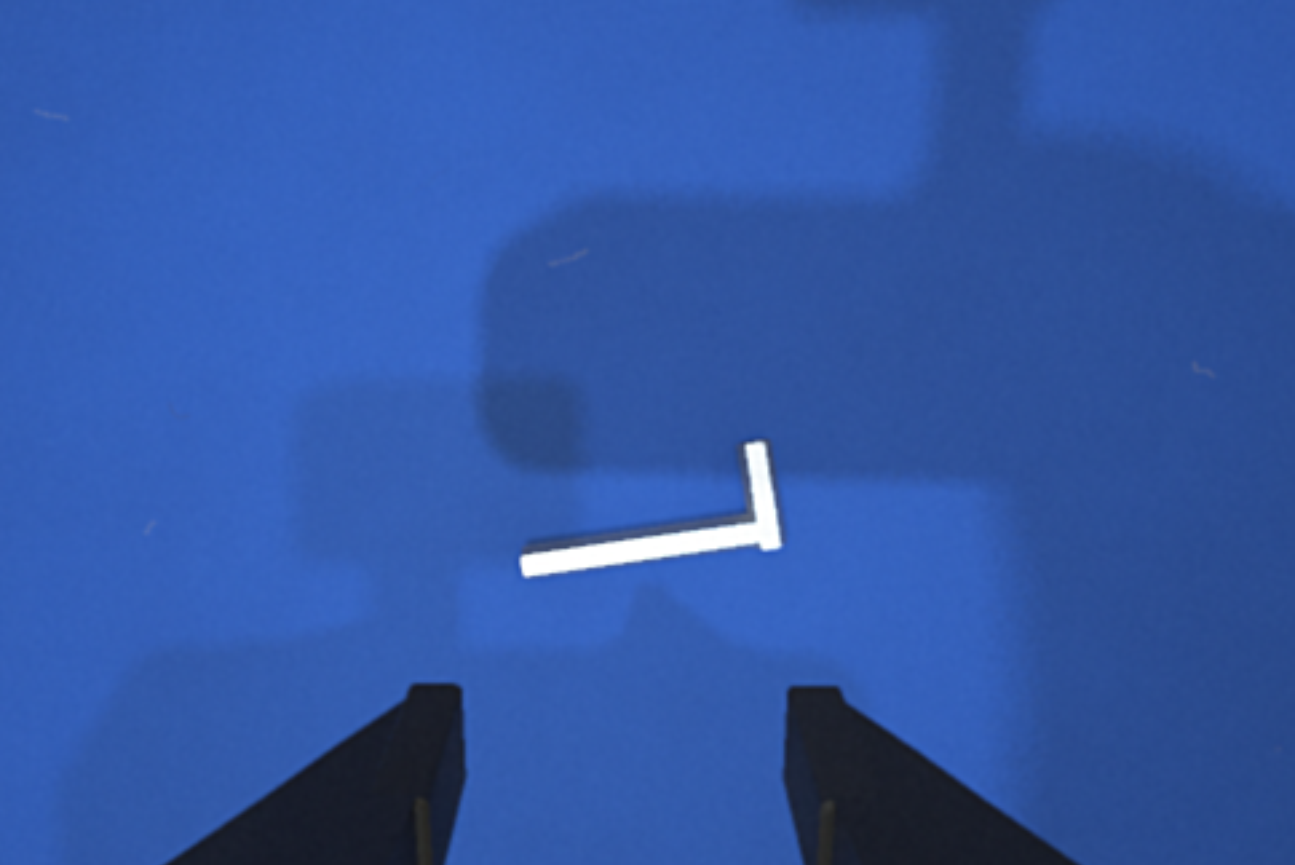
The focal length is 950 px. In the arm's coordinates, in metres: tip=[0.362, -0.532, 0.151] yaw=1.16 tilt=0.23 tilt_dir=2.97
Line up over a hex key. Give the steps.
Hex key: pixel (678, 536)
Spot straight below the gripper: (650, 537)
Gap right in the picture ≈ 0.006 m
Gap up in the picture ≈ 0.001 m
Picture right, in the arm's axes = (cos(yaw), sin(yaw)) = (cos(1.16), sin(1.16)) = (0.399, 0.917)
Picture up, in the arm's axes = (-sin(yaw), cos(yaw)) = (-0.917, 0.399)
Move = gap right × picture right + gap up × picture up = 0.006 × (0.399, 0.917) + 0.001 × (-0.917, 0.399) = (0.001, 0.006) m
Target = tip + move = (0.362, -0.532) + (0.001, 0.006) = (0.363, -0.526) m
Distance to move = √(0.001² + 0.006²) = 0.006 m
Lined up already (within 0.02 m)? 0.006 < 0.02, so yes
